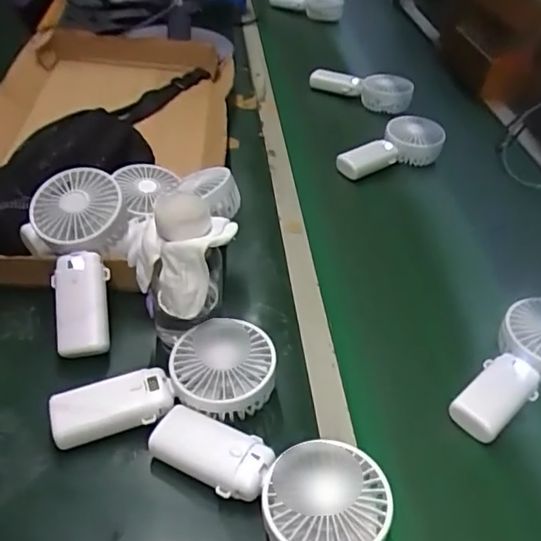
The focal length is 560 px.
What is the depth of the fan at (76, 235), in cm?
53.2
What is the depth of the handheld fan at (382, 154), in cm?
88.8
